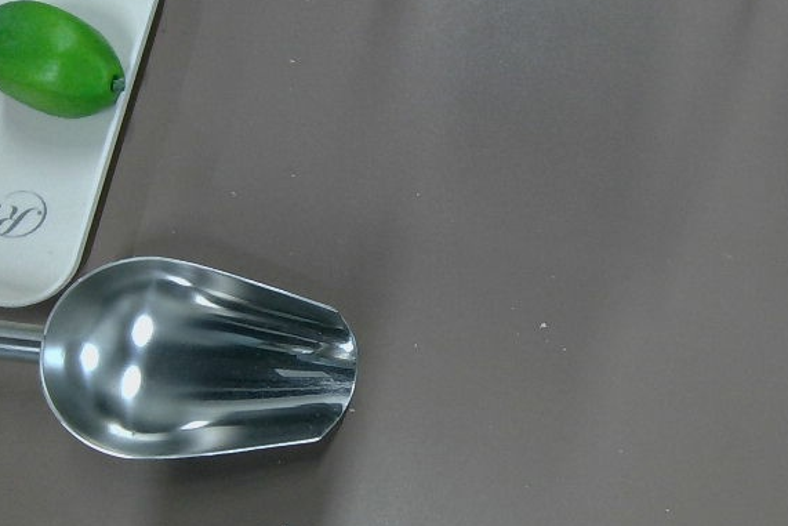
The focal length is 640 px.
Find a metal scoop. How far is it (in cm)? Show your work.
Position in the image: (199, 362)
Edge pixels: (10, 357), (355, 357)
Span in pixels = 355 - 10 = 345 px
Physical span ≈ 17.0 cm
Depth = focal length × physical span / span in pixels = 640 × 17.0 / 345 = 31.5 cm
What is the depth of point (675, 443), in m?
0.349
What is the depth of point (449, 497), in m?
0.346
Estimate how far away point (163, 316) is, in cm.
32.7
